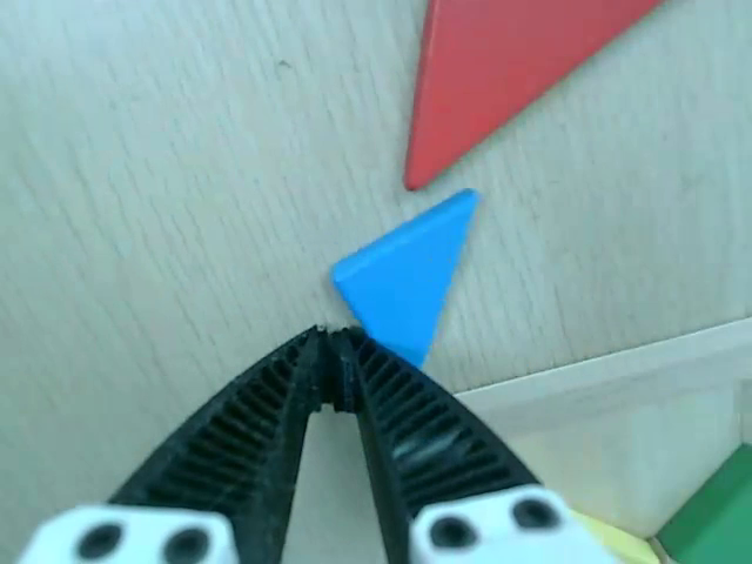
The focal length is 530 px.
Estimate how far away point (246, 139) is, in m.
0.108
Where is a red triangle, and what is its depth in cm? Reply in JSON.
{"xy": [504, 71], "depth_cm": 10.2}
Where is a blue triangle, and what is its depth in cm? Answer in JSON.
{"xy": [405, 276], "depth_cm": 11.4}
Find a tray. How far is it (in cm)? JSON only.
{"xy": [658, 354], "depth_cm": 12.5}
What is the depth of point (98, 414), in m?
0.128
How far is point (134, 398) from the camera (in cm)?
12.7
